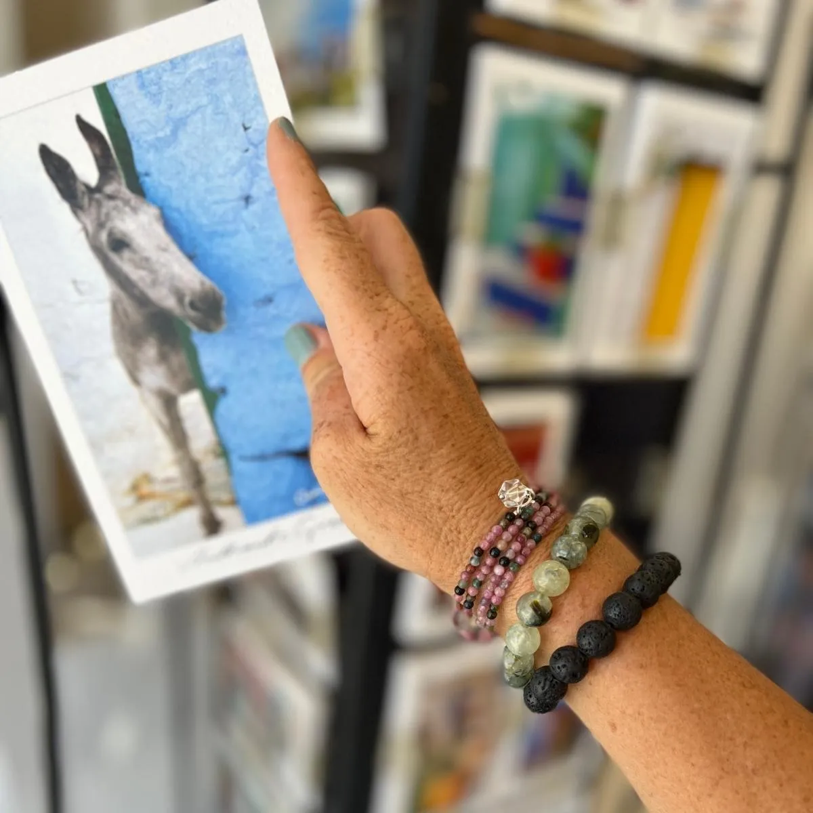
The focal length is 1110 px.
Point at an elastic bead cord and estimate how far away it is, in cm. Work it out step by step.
Position in the image: (552, 586)
Edges: (505, 679), (599, 496)
Size in the image = √((599 − 505)² + (679 − 496)²) = 206 px
Physical size ≈ 6.2 cm
Depth = focal length × physical size ÷ size in the image = 1110 × 6.2 ÷ 206 = 33.4 cm
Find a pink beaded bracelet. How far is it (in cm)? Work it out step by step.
Position in the image: (501, 556)
Edges: (461, 634), (539, 492)
Size in the image = √((539 − 461)² + (634 − 492)²) = 162 px
Physical size ≈ 5.0 cm
Depth = focal length × physical size ÷ size in the image = 1110 × 5.0 ÷ 162 = 34.3 cm
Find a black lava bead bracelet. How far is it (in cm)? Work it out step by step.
Position in the image: (601, 633)
Edges: (528, 707), (675, 556)
Size in the image = √((675 − 528)² + (707 − 556)²) = 211 px
Physical size ≈ 6.2 cm
Depth = focal length × physical size ÷ size in the image = 1110 × 6.2 ÷ 211 = 32.6 cm
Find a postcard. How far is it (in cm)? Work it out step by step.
Position in the image: (528, 211)
Edges: (511, 374), (545, 59)
Size in the image = √((545 − 511)² + (374 − 59)²) = 317 px
Physical size ≈ 19.1 cm
Depth = focal length × physical size ÷ size in the image = 1110 × 19.1 ÷ 317 = 66.9 cm
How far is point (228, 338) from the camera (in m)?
0.392
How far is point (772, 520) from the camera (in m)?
0.832
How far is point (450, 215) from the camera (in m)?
0.610
